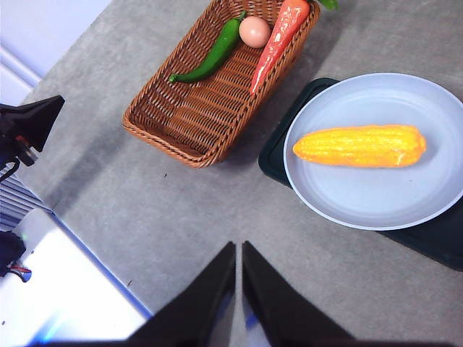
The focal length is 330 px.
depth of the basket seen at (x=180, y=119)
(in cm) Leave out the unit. 51.9
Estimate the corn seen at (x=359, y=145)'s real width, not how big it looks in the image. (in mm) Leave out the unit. 43
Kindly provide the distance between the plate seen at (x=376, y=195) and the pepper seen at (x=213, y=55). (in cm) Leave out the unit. 32.5
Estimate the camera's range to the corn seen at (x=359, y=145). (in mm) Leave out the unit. 345
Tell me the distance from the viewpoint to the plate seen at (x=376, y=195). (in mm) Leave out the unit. 358
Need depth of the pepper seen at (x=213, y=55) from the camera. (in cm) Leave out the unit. 51.7
